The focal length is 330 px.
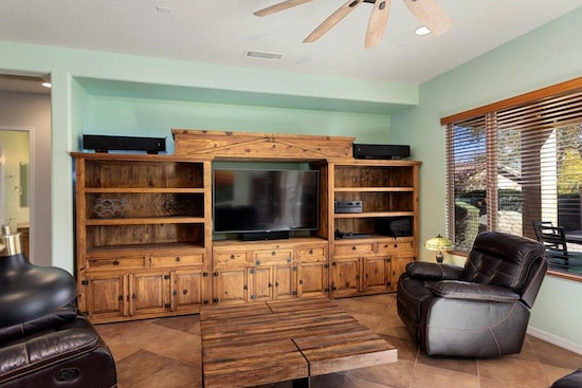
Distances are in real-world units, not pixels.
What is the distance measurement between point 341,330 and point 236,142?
2374 mm

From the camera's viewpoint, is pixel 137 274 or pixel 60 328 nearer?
pixel 60 328

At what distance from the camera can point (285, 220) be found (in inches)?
162

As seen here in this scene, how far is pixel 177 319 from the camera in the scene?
135 inches

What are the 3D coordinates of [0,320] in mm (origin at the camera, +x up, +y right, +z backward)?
(-238, -543, -592)

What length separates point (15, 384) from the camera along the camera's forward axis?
4.70 ft

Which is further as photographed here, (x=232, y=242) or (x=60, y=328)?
(x=232, y=242)

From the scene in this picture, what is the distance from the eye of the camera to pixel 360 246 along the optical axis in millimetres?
4181

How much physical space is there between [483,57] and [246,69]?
101 inches

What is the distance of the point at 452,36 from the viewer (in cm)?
313

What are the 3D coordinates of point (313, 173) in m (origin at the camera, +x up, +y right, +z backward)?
(0.26, 0.29, -4.21)

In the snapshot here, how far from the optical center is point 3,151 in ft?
15.3

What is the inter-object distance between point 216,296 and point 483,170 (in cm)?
325

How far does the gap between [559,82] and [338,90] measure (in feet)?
7.02

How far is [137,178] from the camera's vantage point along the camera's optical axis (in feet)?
12.7

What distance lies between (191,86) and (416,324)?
10.6 feet

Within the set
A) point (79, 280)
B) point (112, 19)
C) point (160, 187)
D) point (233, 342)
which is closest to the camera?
point (233, 342)

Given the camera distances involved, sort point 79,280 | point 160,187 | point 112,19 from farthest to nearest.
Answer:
1. point 160,187
2. point 79,280
3. point 112,19

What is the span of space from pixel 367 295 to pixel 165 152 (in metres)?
3.05

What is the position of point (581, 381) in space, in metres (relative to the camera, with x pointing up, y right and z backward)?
(-0.70, 1.09, -1.26)

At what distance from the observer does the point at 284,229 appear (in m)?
4.09

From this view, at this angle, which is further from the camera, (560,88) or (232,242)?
(232,242)

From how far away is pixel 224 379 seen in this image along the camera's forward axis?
5.36 ft
